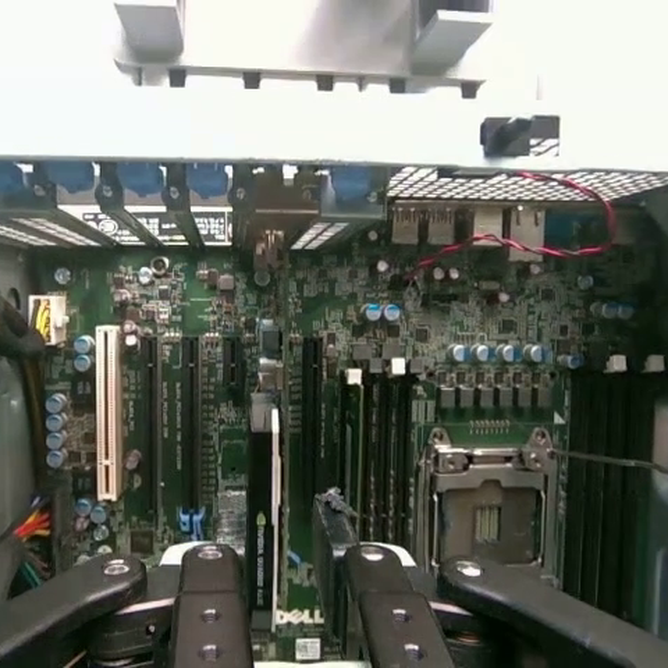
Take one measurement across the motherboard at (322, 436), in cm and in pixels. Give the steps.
Physical size ≈ 27.6 cm
Edge pixels: (48, 465), (576, 411)
Apparent size = √((576 - 48)² + (465 - 411)²) = 531 px
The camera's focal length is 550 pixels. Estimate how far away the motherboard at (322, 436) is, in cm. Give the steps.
Depth = focal length · physical size / apparent size = 550 · 27.6 / 531 = 28.6 cm
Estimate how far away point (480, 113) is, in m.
0.130
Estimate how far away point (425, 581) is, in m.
0.102
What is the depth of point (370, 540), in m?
0.284
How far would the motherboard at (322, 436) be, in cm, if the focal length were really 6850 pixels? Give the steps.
Depth = focal length · physical size / apparent size = 6850 · 27.6 / 531 = 356.0 cm
